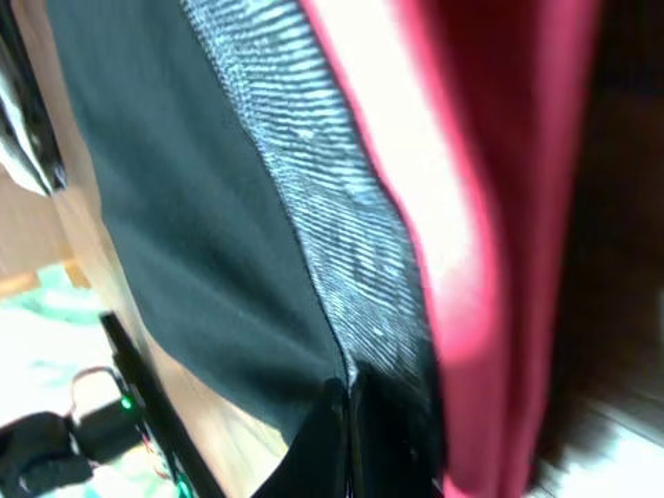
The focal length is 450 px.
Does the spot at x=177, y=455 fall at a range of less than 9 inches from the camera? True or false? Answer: False
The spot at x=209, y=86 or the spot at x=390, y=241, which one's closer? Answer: The spot at x=390, y=241
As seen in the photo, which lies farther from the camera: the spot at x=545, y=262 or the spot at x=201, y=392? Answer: The spot at x=201, y=392
